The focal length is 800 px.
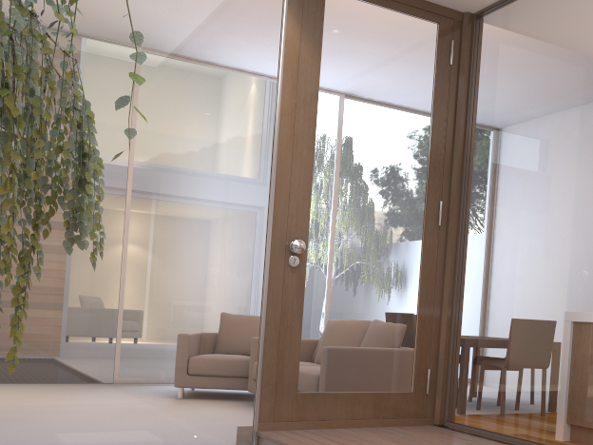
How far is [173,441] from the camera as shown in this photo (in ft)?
13.3

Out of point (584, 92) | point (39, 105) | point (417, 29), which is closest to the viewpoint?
point (39, 105)

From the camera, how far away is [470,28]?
484 centimetres

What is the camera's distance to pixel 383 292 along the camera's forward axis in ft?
14.9

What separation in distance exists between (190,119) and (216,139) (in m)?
0.15

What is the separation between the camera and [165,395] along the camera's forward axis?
406cm

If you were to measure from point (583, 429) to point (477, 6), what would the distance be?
8.41 feet

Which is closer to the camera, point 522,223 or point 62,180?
point 62,180

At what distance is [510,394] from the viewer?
4041 mm

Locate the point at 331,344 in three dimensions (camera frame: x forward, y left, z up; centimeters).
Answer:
(440, -19, -67)

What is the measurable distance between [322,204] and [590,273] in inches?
60.2

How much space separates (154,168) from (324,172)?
877 millimetres

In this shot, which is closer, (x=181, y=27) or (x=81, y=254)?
(x=81, y=254)

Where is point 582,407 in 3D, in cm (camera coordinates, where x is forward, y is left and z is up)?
(352, -133, -86)

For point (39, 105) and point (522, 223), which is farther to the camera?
point (522, 223)

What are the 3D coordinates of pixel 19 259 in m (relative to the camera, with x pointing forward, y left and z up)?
(1.97, 0.60, -0.09)

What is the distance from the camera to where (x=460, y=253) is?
15.3 feet

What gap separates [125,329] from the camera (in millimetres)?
4021

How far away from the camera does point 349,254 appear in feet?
14.7

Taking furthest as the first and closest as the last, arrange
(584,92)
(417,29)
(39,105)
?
(417,29) → (584,92) → (39,105)

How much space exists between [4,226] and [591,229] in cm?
280

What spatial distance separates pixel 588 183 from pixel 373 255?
4.35 ft

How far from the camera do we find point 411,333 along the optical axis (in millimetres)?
4597
